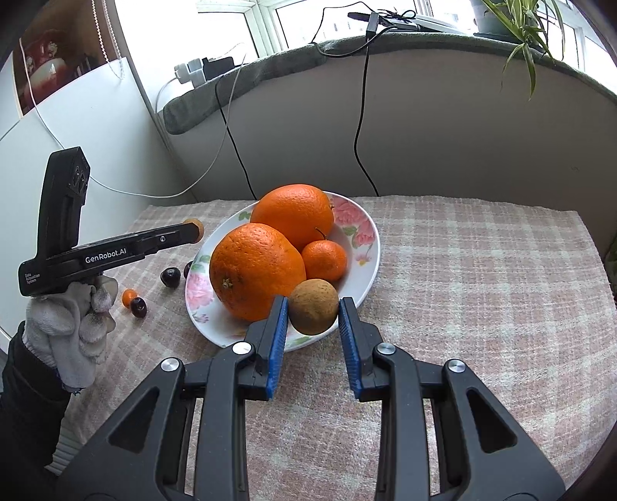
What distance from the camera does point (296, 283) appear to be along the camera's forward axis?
157mm

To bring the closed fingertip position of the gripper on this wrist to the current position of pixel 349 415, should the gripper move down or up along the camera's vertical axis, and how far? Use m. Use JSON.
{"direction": "down", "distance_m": 0.075}

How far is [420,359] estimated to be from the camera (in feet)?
0.45

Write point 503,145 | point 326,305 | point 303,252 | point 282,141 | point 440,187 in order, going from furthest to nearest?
point 282,141, point 440,187, point 503,145, point 303,252, point 326,305

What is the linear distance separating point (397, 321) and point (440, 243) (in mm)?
91

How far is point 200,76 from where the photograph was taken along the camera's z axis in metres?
0.36

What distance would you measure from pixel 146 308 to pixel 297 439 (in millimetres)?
232

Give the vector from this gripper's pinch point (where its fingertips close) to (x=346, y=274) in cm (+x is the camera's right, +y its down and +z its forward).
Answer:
(2.7, -1.2, 5.3)

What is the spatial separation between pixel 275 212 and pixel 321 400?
146mm

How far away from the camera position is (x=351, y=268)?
184 mm

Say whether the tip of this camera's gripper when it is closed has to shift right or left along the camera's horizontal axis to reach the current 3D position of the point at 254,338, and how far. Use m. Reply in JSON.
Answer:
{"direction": "left", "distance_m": 0.022}

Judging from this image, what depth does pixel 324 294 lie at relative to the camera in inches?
4.46

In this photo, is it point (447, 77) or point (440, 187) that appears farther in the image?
point (440, 187)

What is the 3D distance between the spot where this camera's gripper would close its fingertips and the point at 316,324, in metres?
0.02

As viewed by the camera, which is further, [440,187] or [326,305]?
[440,187]

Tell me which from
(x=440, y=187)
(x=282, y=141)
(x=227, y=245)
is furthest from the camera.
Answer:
(x=282, y=141)

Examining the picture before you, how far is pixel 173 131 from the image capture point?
1.473 feet

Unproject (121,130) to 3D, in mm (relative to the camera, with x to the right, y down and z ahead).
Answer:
(-439, -263, 373)

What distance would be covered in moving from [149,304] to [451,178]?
1.573 feet

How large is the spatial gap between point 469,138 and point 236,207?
372mm

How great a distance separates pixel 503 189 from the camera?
30.0 centimetres

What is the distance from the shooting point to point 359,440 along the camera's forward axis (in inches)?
4.21

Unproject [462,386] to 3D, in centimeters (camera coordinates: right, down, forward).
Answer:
(4.7, 4.4, 5.2)

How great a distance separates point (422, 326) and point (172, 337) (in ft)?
0.76

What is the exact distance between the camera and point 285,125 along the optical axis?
366mm

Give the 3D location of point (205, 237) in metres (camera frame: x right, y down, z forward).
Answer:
(-0.146, -0.008, 0.307)

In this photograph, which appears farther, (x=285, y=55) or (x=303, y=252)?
(x=285, y=55)
